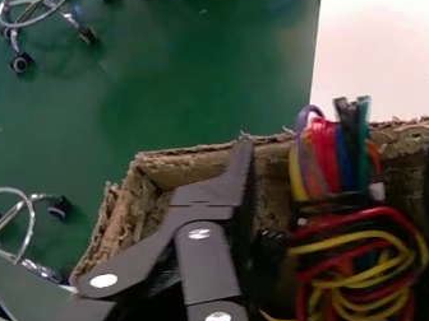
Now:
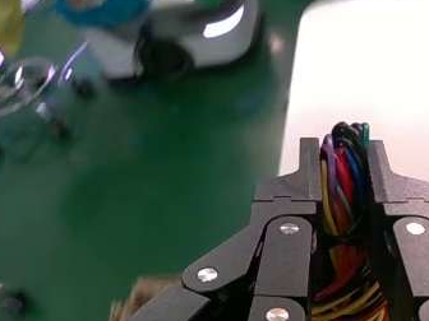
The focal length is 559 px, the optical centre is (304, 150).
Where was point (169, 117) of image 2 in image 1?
[198, 21]
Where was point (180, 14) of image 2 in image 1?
out of view
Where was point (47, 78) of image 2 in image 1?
out of view
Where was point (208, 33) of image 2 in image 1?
out of view
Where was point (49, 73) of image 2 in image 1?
out of view
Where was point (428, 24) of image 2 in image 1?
out of view
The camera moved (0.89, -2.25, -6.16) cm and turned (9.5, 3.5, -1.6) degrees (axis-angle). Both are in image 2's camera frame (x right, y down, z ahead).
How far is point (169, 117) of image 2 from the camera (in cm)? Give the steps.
Match in image 1: (198, 21)
Lens distortion: small
With the camera's turn undone = (198, 21) rotated by (-9.5, -3.5, 1.6) degrees = (167, 112)
Disparity in y = 112 - 117 = -5 px, too small to triangulate
Estimated depth ~ 208.9 cm
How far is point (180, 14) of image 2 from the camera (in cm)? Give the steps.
Match in image 1: out of view, so can't triangulate
Estimated depth ~ 194.2 cm
